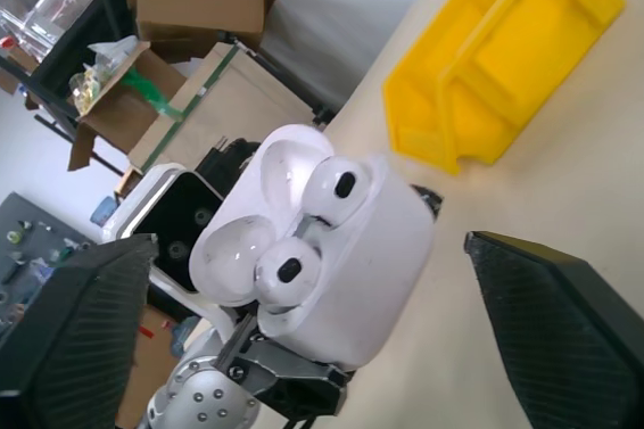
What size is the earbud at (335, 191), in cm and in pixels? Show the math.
True size ~ 1.7 cm
Edges: (321, 220), (351, 161)
Size in the image = sqrt((351 - 321)**2 + (220 - 161)**2) = 66 px
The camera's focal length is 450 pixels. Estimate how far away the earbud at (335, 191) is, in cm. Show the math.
Depth = focal length * true size / size in the image = 450 * 1.7 / 66 = 11.6 cm
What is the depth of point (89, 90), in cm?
97.7
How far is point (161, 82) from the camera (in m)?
1.004
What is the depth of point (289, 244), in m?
0.119
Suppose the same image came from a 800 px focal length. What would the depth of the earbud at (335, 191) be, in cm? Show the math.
Depth = focal length * true size / size in the image = 800 * 1.7 / 66 = 20.6 cm
